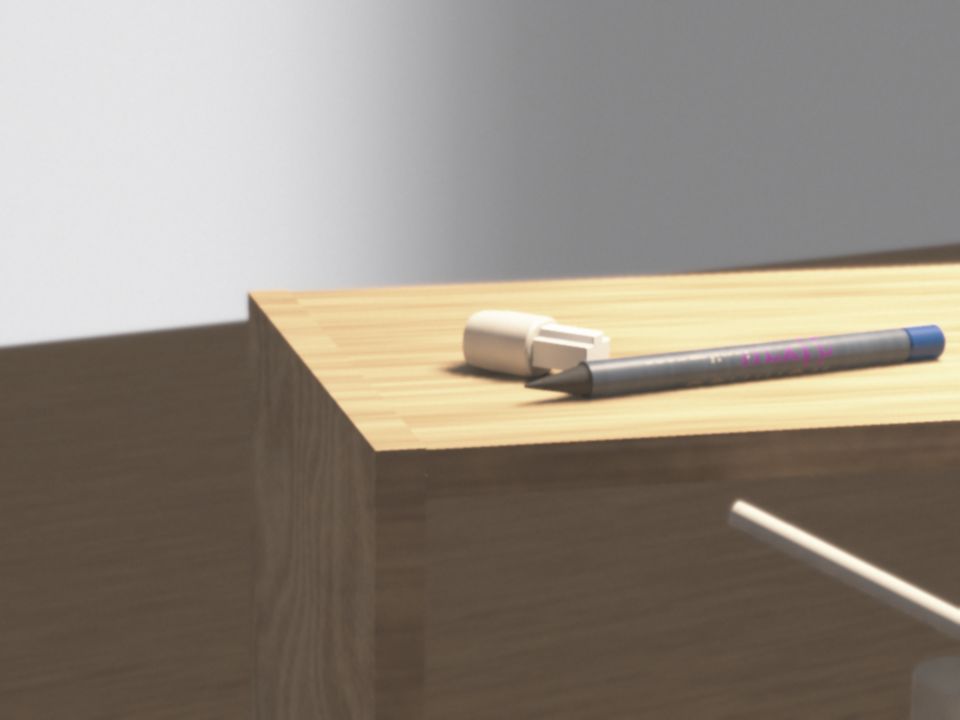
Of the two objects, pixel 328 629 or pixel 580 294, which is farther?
pixel 580 294

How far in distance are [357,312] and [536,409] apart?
11.1 centimetres

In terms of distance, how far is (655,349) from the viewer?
0.64 metres

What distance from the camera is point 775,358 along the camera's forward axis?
60.6 cm

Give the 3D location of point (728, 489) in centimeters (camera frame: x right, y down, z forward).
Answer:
(43.1, 22.5, 433.8)

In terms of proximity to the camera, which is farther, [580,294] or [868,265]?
[868,265]

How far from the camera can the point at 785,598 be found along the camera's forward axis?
3779 mm

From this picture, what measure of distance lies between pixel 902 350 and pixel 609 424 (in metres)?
0.10

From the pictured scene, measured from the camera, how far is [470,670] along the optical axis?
11.359ft

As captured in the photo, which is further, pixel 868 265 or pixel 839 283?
pixel 868 265

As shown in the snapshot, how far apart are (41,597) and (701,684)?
101.2 cm

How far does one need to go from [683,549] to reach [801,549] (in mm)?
3473

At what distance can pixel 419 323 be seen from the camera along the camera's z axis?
663mm

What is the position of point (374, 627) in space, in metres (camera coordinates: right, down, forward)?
(-0.023, 0.059, 0.550)

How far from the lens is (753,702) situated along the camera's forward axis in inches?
132.29

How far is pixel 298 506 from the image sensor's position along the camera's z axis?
0.64 metres

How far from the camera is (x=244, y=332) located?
17.905 ft

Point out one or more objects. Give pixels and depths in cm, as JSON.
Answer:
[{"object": "plug", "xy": [528, 344], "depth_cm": 60.1}]
